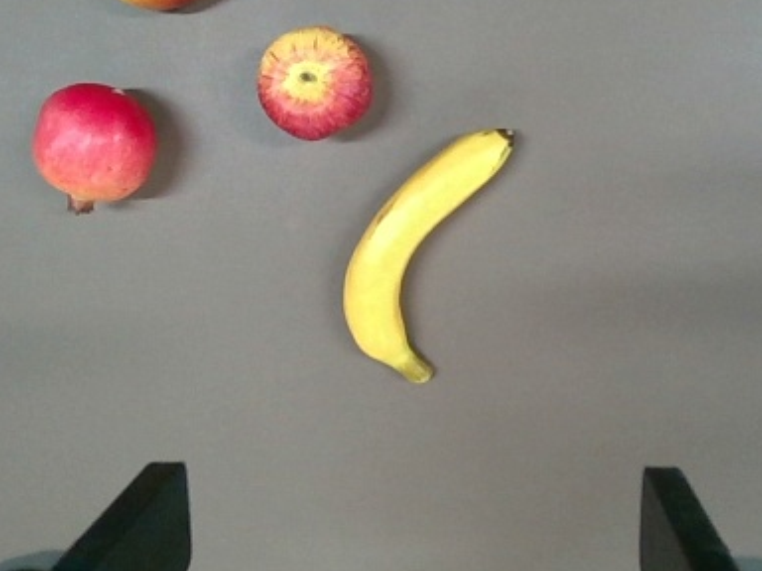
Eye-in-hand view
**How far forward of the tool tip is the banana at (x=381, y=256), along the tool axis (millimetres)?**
360

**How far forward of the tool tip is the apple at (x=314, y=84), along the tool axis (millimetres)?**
331

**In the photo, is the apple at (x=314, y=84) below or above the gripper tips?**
above

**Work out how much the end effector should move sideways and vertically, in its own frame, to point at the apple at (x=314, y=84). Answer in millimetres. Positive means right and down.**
[-83, -117]

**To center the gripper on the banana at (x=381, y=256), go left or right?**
left

